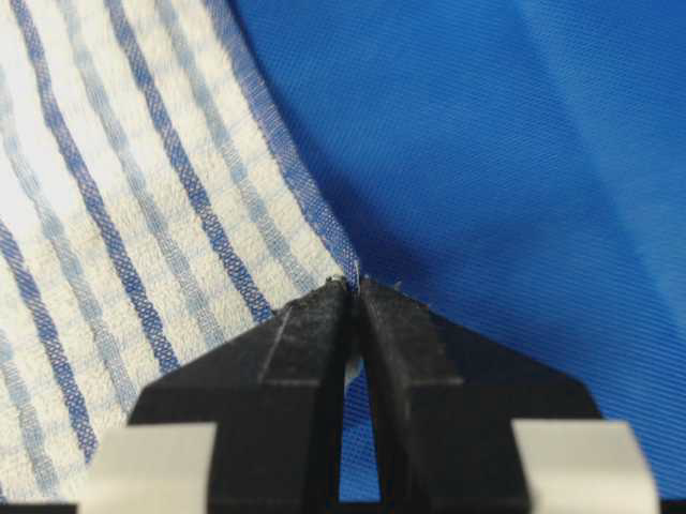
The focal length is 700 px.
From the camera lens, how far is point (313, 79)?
17.0 cm

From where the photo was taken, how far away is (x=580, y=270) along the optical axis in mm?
159

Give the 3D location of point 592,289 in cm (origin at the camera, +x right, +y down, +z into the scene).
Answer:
(5.8, 0.5, 15.9)

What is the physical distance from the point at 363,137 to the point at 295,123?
0.021 m

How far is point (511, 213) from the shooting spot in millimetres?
162

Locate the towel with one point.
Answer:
[130, 193]

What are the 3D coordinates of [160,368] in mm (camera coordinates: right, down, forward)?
(-44, 25, 170)

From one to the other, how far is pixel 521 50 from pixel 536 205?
3.8 cm

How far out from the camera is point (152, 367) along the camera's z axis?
17.0 cm

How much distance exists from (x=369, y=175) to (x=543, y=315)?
5.2 centimetres

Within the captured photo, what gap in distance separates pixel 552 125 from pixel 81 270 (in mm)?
120

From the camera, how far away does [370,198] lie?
165 mm

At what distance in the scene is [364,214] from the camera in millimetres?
164

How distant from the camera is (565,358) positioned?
0.517ft

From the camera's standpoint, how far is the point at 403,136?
167 mm
